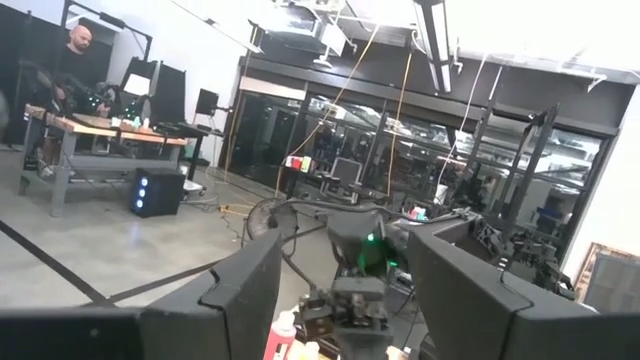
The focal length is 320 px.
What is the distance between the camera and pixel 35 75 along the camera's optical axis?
3.156 meters

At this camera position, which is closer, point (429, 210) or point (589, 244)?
point (429, 210)

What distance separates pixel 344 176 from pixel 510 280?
15.356 feet

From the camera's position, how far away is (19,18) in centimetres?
321.9

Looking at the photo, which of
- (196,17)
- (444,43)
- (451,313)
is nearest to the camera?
(451,313)

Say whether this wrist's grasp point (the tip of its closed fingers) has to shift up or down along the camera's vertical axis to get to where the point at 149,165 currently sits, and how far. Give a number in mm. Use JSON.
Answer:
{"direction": "up", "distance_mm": 211}

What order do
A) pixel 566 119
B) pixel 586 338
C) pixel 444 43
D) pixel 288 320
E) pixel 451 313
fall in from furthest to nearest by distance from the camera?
1. pixel 566 119
2. pixel 444 43
3. pixel 288 320
4. pixel 451 313
5. pixel 586 338

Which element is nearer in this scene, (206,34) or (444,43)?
(444,43)

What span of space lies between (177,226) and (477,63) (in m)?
4.407

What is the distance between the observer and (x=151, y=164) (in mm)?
3532

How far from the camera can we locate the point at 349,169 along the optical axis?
186.07 inches

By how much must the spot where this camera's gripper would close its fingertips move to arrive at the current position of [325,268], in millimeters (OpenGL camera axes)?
(27, -903, -3392)

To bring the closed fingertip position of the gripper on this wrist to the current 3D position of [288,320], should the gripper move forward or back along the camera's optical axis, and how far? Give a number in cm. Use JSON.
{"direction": "forward", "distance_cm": 50.7}

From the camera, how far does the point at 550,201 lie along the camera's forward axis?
13.336 ft

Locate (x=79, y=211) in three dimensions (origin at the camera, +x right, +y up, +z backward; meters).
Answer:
(-2.318, -0.271, -3.064)

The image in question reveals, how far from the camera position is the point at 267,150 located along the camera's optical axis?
532.6cm

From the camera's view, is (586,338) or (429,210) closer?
(586,338)

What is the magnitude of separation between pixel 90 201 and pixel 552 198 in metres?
5.378

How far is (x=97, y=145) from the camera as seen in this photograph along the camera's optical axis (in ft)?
10.181

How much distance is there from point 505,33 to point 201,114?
379.8 centimetres

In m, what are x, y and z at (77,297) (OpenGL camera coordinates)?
(-1.490, -0.697, -1.952)

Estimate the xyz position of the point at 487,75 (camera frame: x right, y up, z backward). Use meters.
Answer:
(2.286, 1.487, -4.443)

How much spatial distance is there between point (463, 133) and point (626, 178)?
1.820 m

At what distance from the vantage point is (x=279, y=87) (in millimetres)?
5266

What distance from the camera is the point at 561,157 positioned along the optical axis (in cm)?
405.9

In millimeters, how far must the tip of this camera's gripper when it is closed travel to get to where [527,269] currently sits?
2296

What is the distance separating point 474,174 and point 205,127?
3.685 m
